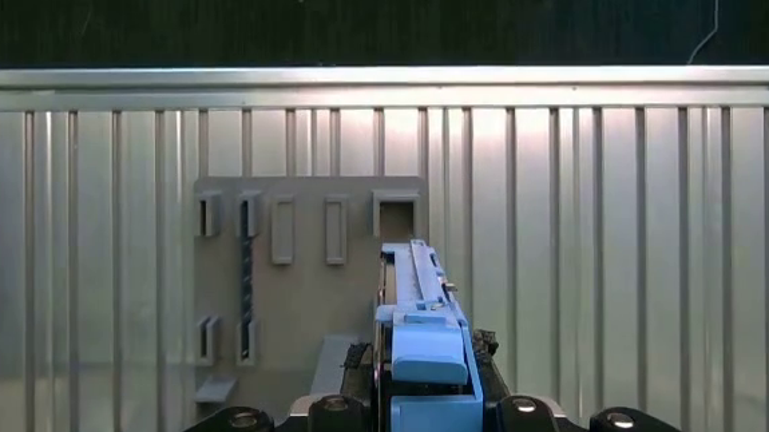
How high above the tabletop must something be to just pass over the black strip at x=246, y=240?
around 2.9 cm

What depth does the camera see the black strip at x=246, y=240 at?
around 45.2 cm

